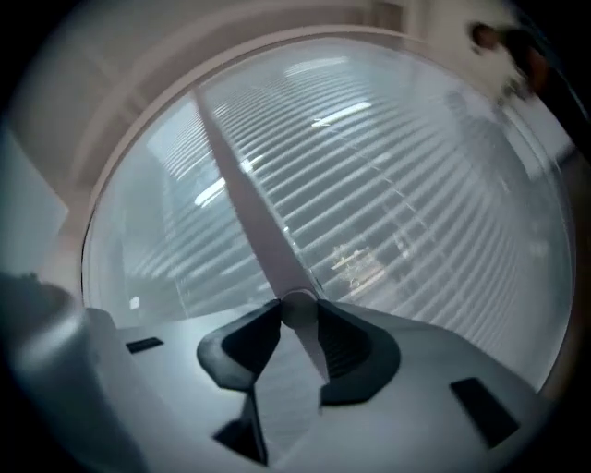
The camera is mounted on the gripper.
The blind wand at (298, 306) sits 4.1 in from the camera.
Between the spot at (307, 324) and the spot at (334, 312), the one that comes first in depth is the spot at (334, 312).
Seen from the camera, the spot at (338, 311) lies at a depth of 3.1 in.
Relative to the camera, the spot at (284, 291) sits at a depth of 4.4 in.
